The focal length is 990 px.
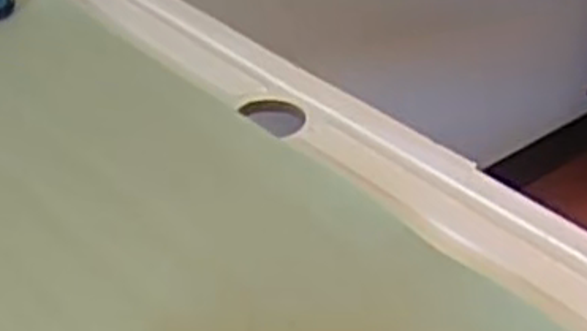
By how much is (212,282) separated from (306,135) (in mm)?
193

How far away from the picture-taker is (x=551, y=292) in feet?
2.055

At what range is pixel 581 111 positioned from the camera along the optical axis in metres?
1.955

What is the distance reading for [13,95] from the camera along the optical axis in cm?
83.0

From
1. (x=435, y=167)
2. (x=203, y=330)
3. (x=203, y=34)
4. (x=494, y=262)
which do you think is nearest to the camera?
(x=203, y=330)

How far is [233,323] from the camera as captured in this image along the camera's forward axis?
0.588 meters

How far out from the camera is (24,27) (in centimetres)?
91.9

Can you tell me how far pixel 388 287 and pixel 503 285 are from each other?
7.3 cm

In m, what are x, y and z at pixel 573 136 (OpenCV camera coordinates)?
(0.558, -0.058, 1.997)

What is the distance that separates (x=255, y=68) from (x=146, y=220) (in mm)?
223

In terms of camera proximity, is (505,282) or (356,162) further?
(356,162)

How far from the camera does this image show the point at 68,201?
680 millimetres

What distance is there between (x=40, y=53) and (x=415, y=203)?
388 mm

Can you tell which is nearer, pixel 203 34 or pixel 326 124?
pixel 326 124

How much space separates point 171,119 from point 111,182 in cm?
8.2

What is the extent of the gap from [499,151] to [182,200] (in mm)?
1376

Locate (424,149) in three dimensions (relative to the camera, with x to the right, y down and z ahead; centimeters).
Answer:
(9.8, -1.2, 74.9)

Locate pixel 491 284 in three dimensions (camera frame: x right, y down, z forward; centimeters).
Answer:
(12.3, 7.3, 62.9)

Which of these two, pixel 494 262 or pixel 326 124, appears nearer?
pixel 494 262

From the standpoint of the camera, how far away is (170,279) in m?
0.616

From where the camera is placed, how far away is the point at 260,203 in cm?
68.3

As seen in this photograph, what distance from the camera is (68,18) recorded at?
0.941 meters

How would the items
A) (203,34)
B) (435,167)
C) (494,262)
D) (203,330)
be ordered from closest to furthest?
(203,330)
(494,262)
(435,167)
(203,34)
